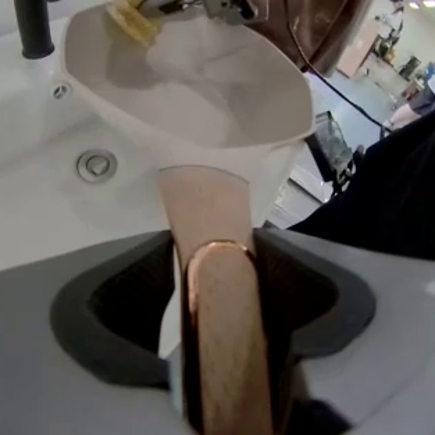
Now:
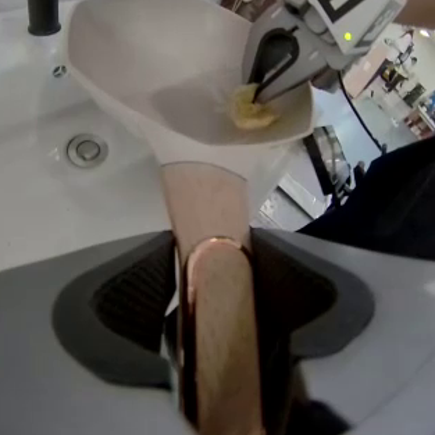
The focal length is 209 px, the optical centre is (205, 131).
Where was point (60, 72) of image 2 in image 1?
[61, 93]
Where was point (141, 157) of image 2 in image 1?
[149, 166]
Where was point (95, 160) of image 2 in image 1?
[105, 174]
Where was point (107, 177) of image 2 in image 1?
[120, 189]
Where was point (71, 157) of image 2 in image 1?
[82, 174]
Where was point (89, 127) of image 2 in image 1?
[96, 142]
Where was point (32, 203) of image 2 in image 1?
[50, 224]
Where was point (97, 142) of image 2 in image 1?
[106, 156]
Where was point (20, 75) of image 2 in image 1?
[21, 101]
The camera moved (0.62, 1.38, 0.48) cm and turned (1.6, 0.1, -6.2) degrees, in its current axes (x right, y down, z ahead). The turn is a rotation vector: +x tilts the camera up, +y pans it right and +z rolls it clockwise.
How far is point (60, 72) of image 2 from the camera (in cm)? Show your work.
Match in image 1: (61, 93)
Lens distortion: too large to triangulate
Depth by eye ≈ 25.4 cm
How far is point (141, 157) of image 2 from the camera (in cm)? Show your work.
Match in image 1: (149, 166)
Lens distortion: small
Corrected for the turn = (149, 166) rotated by (-1.6, -0.1, 6.2) degrees = (145, 166)
Parallax in y = 166 - 157 = 9 px, too small to triangulate
Depth by eye ≈ 32.8 cm
